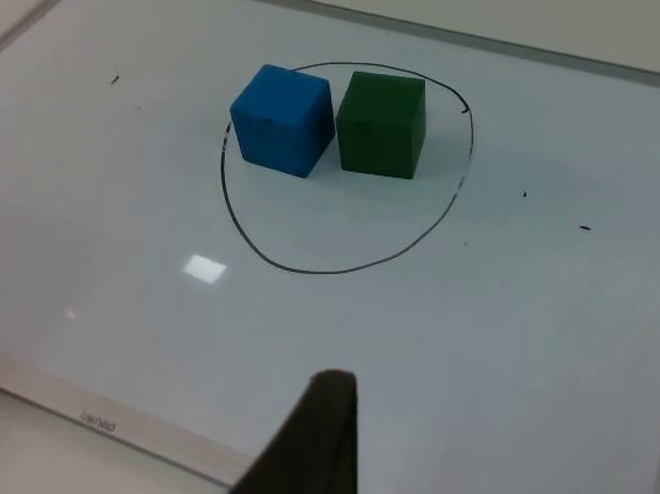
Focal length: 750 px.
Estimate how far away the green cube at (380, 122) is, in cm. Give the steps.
True span: about 6.7 cm
Endpoints: (373, 174), (388, 74)
Span in the image = sqrt((388 - 373)^2 + (174 - 74)^2) = 101 px
Distance = focal length * true span / span in the image = 750 * 6.7 / 101 = 49.8 cm
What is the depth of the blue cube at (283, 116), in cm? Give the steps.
True span: about 6.7 cm
Endpoints: (269, 167), (297, 72)
Span in the image = sqrt((297 - 269)^2 + (167 - 72)^2) = 99 px
Distance = focal length * true span / span in the image = 750 * 6.7 / 99 = 50.8 cm
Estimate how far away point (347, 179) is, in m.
0.513
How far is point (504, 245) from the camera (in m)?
0.472
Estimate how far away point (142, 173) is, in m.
0.523
